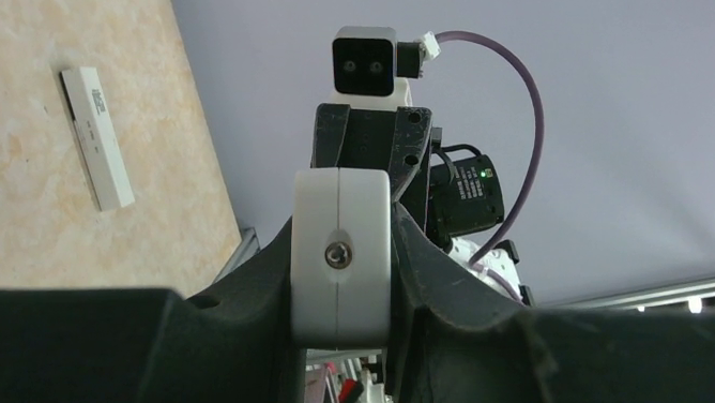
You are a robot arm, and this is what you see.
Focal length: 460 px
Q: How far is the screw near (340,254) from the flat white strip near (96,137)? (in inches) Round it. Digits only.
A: 18
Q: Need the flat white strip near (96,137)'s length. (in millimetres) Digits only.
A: 150
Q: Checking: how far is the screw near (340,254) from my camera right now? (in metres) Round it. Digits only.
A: 0.09
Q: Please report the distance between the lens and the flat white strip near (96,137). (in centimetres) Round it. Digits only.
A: 48
